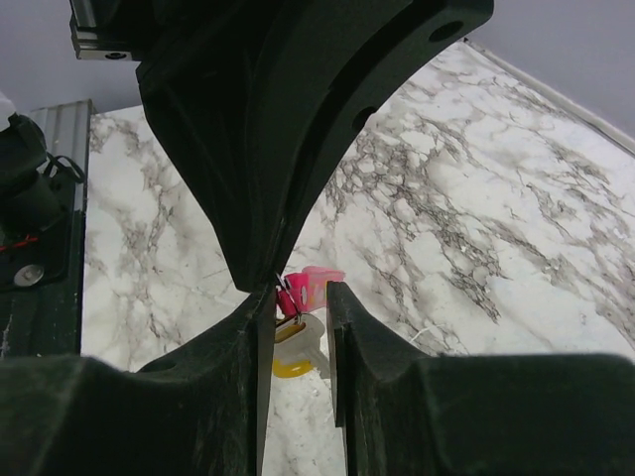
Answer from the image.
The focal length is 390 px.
Give the range difference of the spot at pixel (x=488, y=65) relative to the spot at pixel (x=91, y=353). Answer in centimetres. Number only.
35

quick q: the spot at pixel (x=445, y=157) under 90 centimeters from the cam? (Y/N)
Y

Which is closer to the camera if you compare the spot at pixel (x=39, y=218) and the spot at pixel (x=207, y=201)?
spot at pixel (x=207, y=201)

